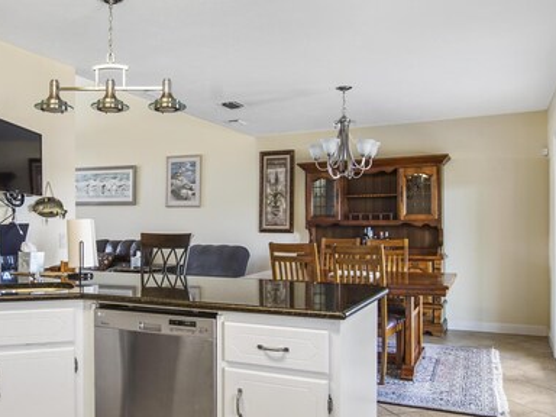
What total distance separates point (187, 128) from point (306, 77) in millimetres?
3336

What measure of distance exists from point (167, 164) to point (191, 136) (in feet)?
1.77

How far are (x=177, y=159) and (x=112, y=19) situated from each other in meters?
4.36

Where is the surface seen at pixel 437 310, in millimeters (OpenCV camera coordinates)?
(1681, 1089, 5801)

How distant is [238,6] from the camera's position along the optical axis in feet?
9.95

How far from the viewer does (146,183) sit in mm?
7607

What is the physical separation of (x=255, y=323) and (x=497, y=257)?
486 centimetres

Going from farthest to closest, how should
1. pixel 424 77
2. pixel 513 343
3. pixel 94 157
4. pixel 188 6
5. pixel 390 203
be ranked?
pixel 94 157
pixel 390 203
pixel 513 343
pixel 424 77
pixel 188 6

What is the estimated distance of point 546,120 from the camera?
5.96 meters

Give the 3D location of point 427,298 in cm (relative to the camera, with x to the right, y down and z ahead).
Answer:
(158, 97, 582)

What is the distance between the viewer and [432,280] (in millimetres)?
4293

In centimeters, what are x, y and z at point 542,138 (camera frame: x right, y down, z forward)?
(279, -74, 600)

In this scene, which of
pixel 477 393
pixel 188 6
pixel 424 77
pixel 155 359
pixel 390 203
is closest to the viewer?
pixel 155 359

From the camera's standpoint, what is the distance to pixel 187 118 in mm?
7390

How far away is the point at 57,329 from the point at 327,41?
8.25 feet

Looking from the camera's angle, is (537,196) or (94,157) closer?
(537,196)

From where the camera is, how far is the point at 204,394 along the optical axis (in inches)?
79.9

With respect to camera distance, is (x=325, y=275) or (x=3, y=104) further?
(x=325, y=275)

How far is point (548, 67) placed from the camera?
173 inches

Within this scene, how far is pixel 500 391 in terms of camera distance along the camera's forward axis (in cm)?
388

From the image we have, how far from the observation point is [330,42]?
3.64 metres

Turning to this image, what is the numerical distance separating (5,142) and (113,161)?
4935 mm

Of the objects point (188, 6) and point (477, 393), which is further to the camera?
point (477, 393)
